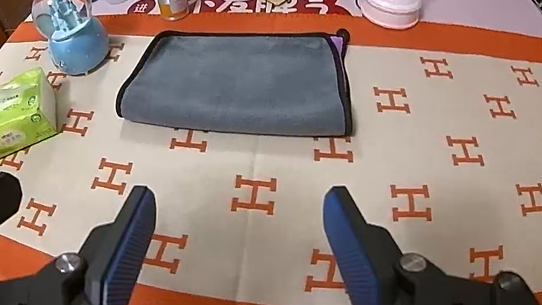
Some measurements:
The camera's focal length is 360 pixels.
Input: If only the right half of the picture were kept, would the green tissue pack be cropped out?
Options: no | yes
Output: yes
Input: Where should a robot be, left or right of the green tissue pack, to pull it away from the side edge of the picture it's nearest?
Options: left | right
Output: right
